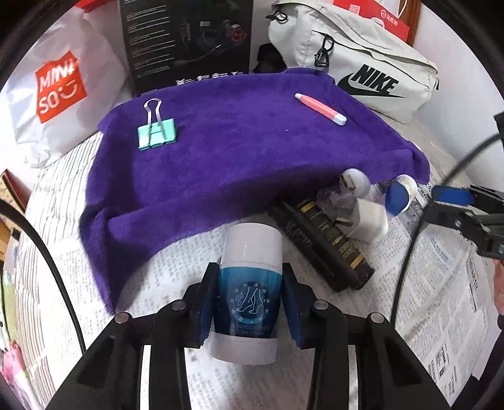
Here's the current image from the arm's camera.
Is the white cap at [254, 245] narrow enough relative to a 7 cm gripper opening? Reply YES or NO.

YES

Which way along the image's horizontal axis does the purple towel at [249, 144] need to go to meet the mint binder clip? Reply with left or right.

left

To drag the purple towel at [249, 144] across to the white cap at [254, 245], does it go up or down in the image?

down

